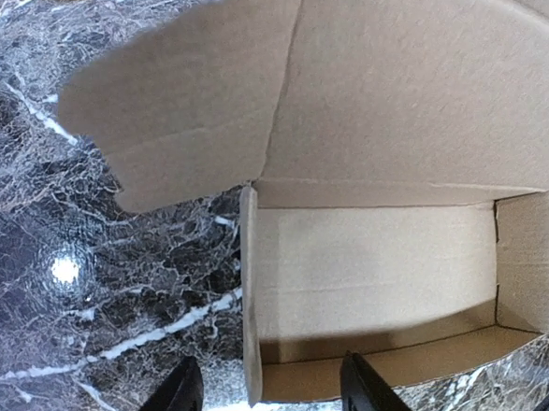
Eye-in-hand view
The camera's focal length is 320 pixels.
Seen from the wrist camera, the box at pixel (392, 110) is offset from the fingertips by 3.1 cm right.
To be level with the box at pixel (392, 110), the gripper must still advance 1.8 cm.
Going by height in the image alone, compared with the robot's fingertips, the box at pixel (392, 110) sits higher.
